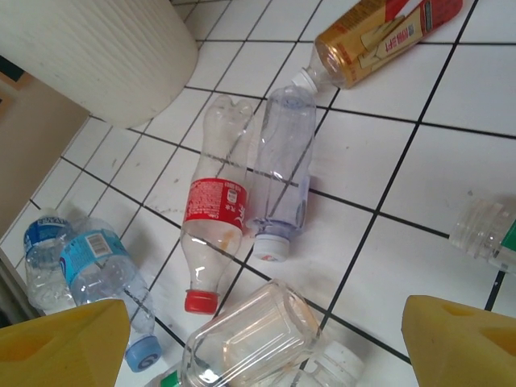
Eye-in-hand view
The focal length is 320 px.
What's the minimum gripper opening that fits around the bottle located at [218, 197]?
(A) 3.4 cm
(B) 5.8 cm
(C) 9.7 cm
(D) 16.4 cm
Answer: (B)
